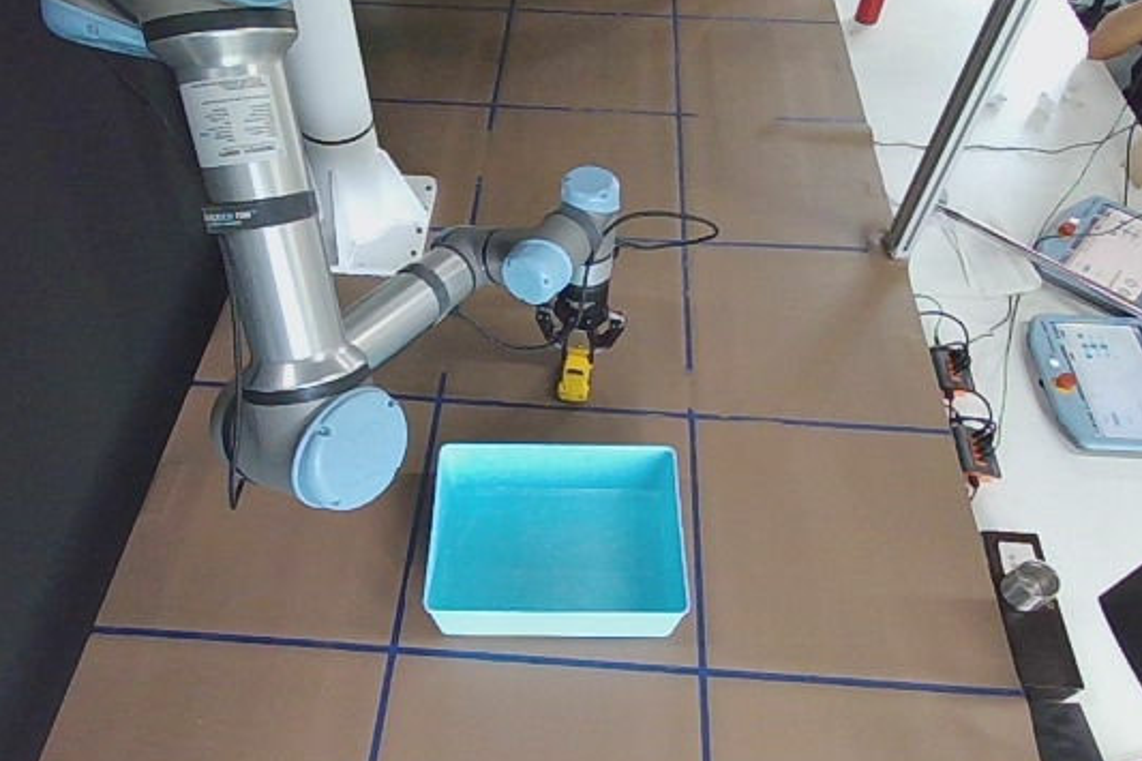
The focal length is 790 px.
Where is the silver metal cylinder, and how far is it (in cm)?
(1033, 584), 109.1 cm
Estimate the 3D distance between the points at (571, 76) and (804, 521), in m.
1.177
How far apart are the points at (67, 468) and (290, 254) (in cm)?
66.8
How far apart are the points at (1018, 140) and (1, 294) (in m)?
2.015
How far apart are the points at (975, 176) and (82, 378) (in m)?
1.790
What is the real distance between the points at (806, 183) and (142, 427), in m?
1.306
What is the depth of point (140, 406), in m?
1.315
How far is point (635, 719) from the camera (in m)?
0.974
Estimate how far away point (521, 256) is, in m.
0.948
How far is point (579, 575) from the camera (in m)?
1.076
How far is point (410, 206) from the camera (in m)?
1.452
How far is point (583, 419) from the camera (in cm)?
123.2
